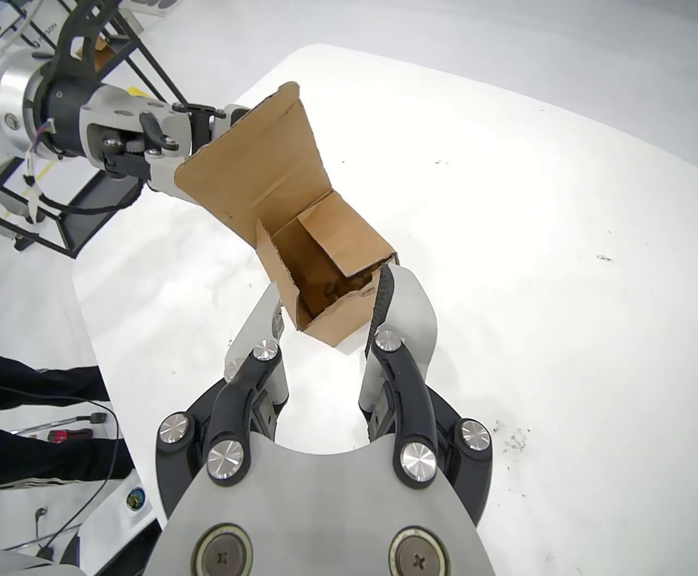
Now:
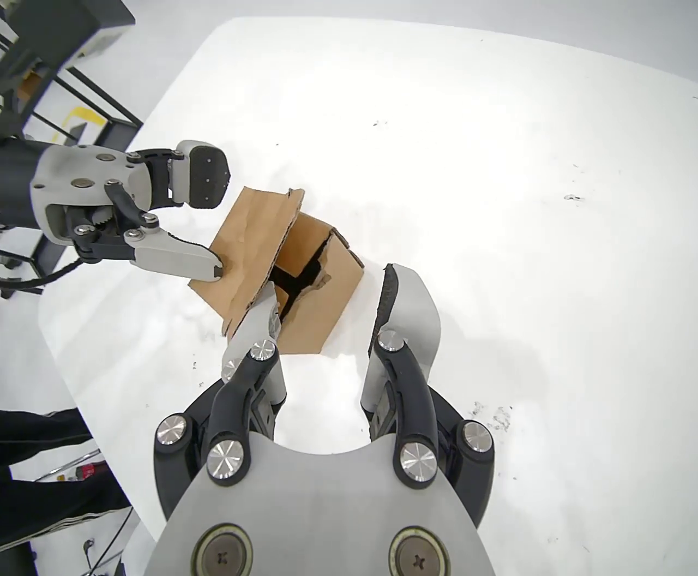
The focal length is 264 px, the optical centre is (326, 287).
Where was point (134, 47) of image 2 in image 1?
[200, 44]
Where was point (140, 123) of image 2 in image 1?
hidden
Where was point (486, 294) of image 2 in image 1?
[517, 326]
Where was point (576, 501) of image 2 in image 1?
[576, 524]
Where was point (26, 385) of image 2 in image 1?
[16, 338]
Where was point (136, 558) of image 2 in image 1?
[95, 534]
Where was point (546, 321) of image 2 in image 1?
[568, 359]
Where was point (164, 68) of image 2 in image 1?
[224, 69]
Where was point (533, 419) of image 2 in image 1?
[546, 444]
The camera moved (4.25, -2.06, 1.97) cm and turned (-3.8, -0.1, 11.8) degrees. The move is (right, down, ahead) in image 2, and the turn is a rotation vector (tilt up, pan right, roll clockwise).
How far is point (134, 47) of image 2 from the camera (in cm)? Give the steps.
Same point in image 1: (200, 44)
Lens distortion: too large to triangulate
Depth by eye ≈ 205.8 cm
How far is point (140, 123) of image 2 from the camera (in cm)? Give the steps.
Same point in image 1: hidden, so can't triangulate
Depth by eye ≈ 96.6 cm
